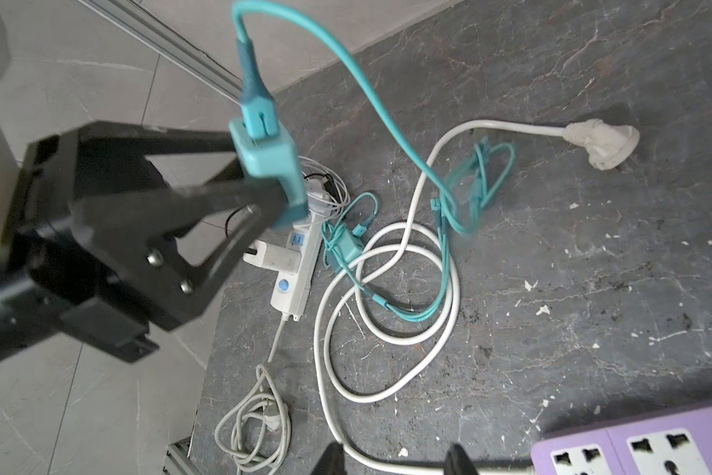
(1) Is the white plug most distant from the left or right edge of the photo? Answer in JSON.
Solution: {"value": "left"}
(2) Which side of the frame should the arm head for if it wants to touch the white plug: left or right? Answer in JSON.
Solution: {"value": "right"}
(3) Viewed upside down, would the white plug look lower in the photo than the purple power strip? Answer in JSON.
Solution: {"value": "yes"}
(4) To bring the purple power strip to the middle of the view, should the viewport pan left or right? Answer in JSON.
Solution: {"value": "right"}
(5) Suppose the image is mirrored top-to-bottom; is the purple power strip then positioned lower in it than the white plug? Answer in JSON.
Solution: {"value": "no"}
